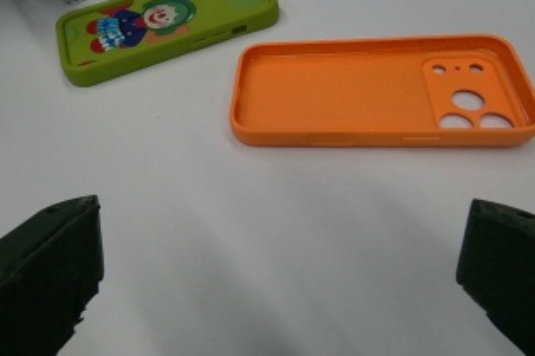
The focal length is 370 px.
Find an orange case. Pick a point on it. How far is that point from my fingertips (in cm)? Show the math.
Where the fingertips would meet: pixel (271, 200), depth ~ 11.2 cm
Orange case: pixel (353, 91), depth ~ 20.8 cm
Forward = object depth - fingertip depth = 20.8 - 11.2 = 9.6 cm
Right of the fingertips ~ 5.4 cm
Down from the fingertips ~ -5.7 cm
Distance = sqrt(forward**2 + right**2 + down**2) = sqrt(9.6**2 + 5.4**2 + (-5.7)**2) = 12.4 cm
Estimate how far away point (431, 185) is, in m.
0.171
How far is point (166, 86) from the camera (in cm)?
23.0
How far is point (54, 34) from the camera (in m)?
0.278
